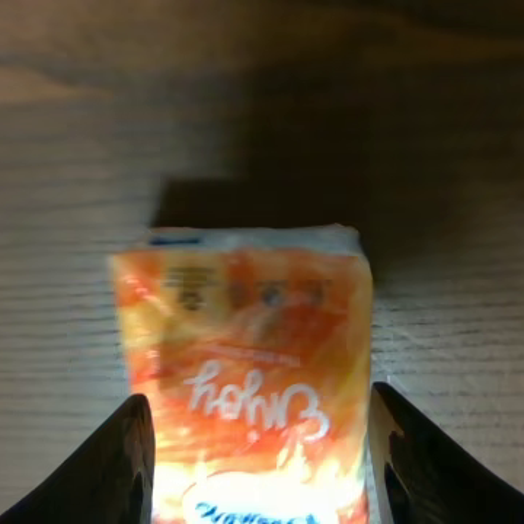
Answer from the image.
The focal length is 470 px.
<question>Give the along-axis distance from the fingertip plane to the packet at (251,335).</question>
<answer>0.7 cm</answer>
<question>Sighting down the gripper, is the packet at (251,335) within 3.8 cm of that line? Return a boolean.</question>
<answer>True</answer>
